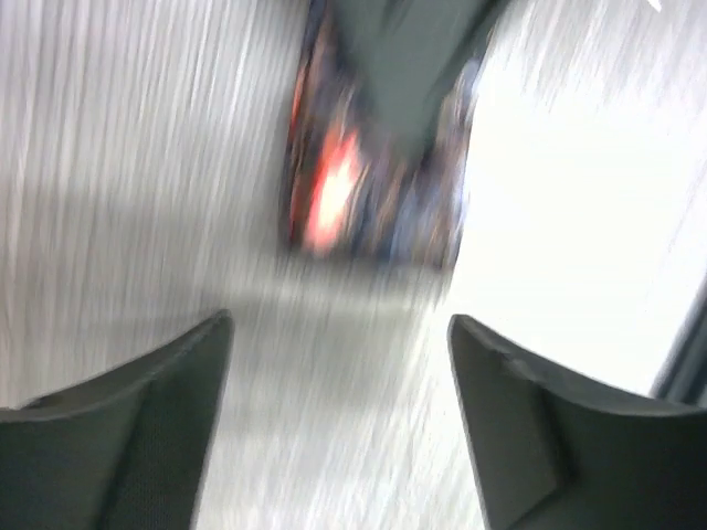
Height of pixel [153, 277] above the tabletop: 0.0 cm
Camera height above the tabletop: 14.7 cm
